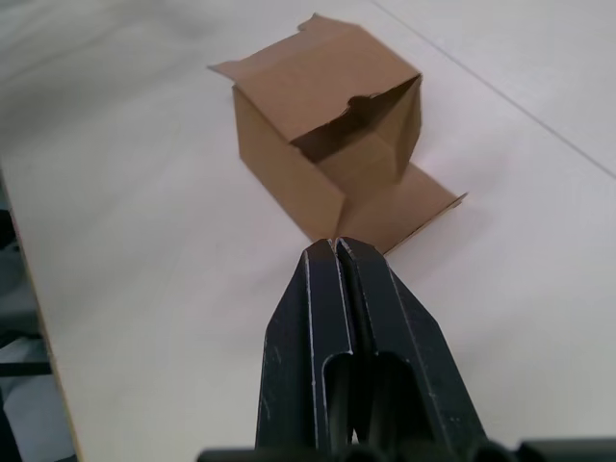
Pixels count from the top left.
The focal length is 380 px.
From where the picture was taken, the box located at (321, 115) is about 210 millimetres away.
The scene depth at the spot at pixel (298, 194) is 235 millimetres.
The distance between the lens and the spot at pixel (256, 252) is 246 millimetres.
Measured from the camera, the spot at pixel (367, 182) is 269 millimetres away.
Of the two, the spot at pixel (27, 37) and the spot at pixel (35, 297), the farther is the spot at pixel (27, 37).
